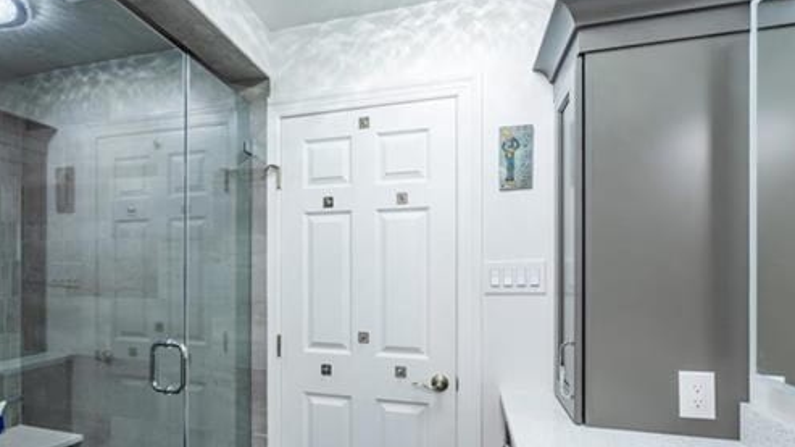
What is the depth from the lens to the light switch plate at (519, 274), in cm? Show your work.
Edge pixels: (484, 277), (546, 276)
Real span across the view ≈ 25.5 cm
Apparent span = sqrt((546 - 484)^2 + (277 - 276)^2) = 62 px
Focal length ≈ 420 px
Depth = focal length * real span / apparent span = 420 * 25.5 / 62 = 172.7 cm
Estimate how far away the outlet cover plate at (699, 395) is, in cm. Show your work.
Edge pixels: (697, 370), (697, 419)
Real span across the view ≈ 14.2 cm
Apparent span = 419 - 370 = 49 px
Depth = focal length * real span / apparent span = 420 * 14.2 / 49 = 121.7 cm
